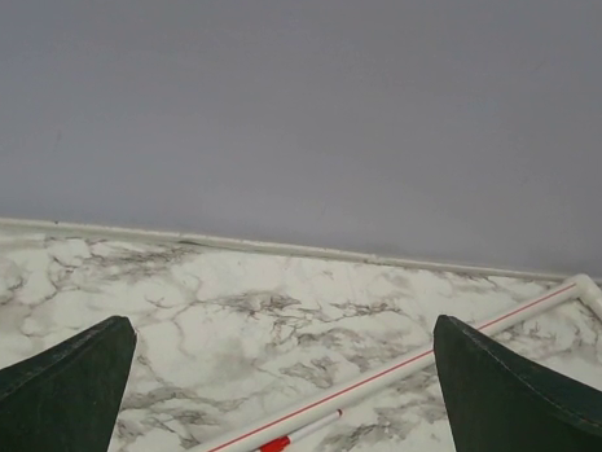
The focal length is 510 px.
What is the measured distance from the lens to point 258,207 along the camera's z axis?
2.066ft

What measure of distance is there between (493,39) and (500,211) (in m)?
0.276

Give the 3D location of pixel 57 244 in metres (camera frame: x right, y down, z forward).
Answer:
(-0.276, 0.021, 0.575)

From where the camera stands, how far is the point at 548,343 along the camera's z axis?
0.725m

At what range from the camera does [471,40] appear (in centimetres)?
48.5

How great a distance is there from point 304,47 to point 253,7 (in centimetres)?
5.9

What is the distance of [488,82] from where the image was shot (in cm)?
52.5

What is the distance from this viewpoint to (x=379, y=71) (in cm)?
49.9

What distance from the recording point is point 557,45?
501mm

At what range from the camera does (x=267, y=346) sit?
1.881 ft

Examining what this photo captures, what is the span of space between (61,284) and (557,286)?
708 millimetres

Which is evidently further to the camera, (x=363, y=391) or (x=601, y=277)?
(x=601, y=277)

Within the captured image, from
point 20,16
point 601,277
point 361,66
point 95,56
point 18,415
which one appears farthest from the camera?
point 601,277

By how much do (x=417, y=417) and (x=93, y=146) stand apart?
46.4cm

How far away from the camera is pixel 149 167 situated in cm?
55.8

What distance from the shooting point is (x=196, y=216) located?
628 millimetres

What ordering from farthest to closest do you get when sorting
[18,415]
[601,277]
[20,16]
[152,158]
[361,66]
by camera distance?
[601,277], [152,158], [361,66], [20,16], [18,415]

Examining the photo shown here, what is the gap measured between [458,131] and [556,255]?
1.180ft

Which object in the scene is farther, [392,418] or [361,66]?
[392,418]

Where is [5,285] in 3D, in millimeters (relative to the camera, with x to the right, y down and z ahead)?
(-306, 62, 522)

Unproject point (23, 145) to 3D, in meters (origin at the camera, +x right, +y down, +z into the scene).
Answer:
(-0.278, -0.080, 0.516)

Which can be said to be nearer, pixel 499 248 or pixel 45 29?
pixel 45 29

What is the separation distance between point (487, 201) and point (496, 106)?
16.0 cm
